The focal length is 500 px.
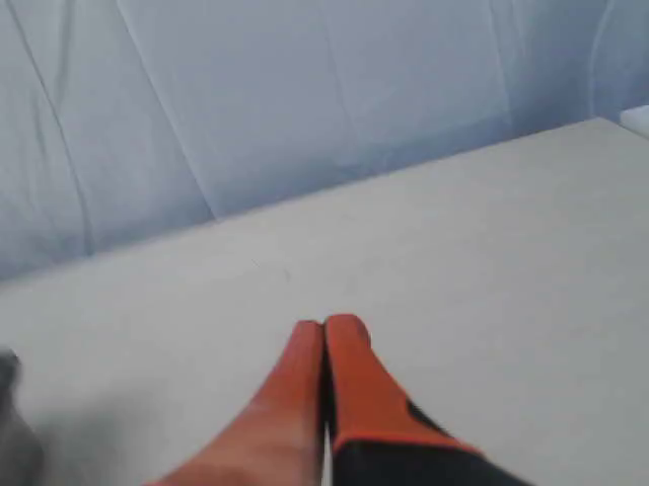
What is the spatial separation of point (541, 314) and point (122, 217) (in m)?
0.63

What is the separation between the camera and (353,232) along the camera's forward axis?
1.857 feet

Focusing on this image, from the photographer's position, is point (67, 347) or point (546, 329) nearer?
point (546, 329)

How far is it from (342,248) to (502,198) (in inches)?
7.07

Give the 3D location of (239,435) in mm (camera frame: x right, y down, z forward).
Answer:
(-12, 30, 71)

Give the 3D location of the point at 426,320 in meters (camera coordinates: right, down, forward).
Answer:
(0.085, 0.082, 0.413)

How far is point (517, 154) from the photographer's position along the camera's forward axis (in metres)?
0.62

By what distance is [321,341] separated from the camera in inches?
4.00

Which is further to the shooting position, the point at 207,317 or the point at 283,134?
the point at 283,134

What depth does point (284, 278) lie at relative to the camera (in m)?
0.53

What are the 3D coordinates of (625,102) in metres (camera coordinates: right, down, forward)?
(0.416, -0.164, 0.695)

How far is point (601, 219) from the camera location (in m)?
0.46

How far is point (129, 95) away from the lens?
688 mm

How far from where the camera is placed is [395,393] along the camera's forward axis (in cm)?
8.3

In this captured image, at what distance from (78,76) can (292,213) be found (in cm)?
34.1

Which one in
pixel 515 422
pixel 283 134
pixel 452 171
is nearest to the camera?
pixel 515 422

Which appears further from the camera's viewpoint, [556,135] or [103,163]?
[103,163]

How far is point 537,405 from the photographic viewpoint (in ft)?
1.05

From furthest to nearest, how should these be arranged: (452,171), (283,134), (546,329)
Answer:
(283,134), (452,171), (546,329)

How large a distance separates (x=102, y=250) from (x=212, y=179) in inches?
8.92

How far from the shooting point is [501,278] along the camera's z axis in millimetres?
429

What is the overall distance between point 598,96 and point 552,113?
0.207ft

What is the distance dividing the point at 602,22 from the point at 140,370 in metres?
0.68
